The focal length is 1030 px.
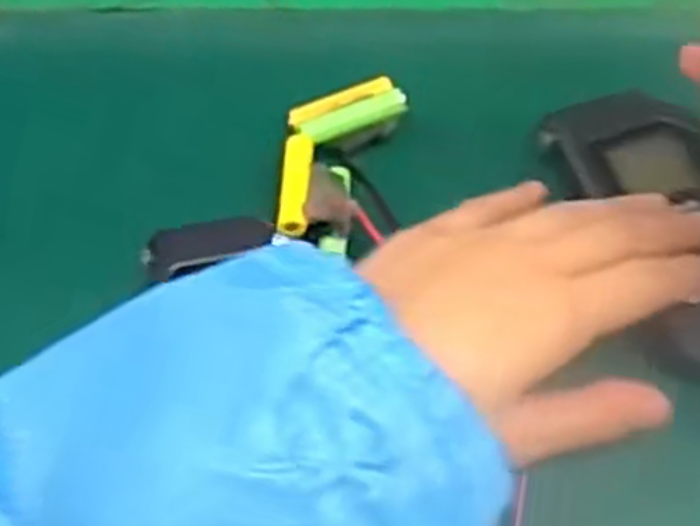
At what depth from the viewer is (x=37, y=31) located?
450 mm

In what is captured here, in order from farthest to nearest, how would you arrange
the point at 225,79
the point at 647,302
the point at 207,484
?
the point at 225,79 > the point at 647,302 > the point at 207,484

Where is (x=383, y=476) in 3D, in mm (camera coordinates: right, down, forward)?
(10, 60, 302)

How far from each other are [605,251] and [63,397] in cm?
17.5

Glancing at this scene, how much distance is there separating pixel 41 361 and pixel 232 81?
0.528ft

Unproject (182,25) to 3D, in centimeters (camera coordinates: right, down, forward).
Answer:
(-7.2, -10.3, 44.8)

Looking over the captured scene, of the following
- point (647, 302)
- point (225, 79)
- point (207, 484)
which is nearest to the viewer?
point (207, 484)

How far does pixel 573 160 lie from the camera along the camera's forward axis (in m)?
0.40

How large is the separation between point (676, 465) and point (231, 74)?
0.783 ft

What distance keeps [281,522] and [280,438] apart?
0.080 ft

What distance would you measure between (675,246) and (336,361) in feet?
0.43

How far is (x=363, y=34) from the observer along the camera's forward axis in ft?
1.45

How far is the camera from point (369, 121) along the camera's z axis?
40.1 cm

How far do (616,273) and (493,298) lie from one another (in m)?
0.05

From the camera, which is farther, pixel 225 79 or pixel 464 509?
pixel 225 79

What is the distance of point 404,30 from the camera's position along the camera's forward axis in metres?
0.44

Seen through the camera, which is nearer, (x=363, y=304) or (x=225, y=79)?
(x=363, y=304)

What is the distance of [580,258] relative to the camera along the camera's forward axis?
330 millimetres

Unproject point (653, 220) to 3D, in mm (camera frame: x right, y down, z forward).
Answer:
(107, -15, 356)

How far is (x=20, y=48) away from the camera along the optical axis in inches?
17.68

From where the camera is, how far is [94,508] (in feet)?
0.96

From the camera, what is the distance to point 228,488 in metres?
0.29
